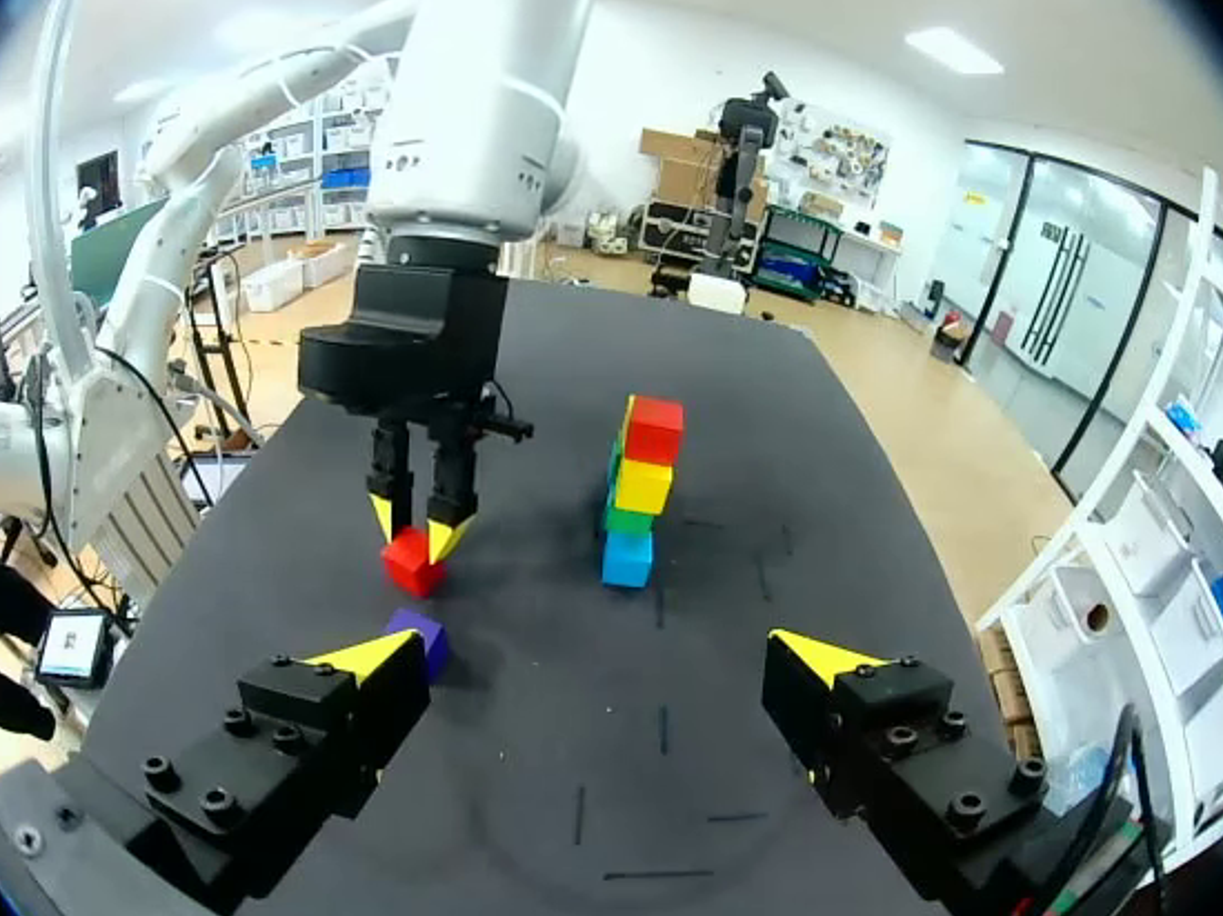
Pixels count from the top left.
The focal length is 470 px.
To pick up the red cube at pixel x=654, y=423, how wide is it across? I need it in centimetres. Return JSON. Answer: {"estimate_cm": 3.1}
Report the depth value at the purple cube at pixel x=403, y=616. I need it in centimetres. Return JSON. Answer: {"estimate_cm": 24.2}
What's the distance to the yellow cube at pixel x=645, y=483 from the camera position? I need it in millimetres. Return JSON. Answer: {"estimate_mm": 288}
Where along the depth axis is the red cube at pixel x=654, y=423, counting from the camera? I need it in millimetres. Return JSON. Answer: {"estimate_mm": 273}
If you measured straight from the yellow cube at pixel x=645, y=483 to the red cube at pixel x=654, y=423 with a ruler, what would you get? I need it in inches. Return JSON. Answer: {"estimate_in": 1.5}
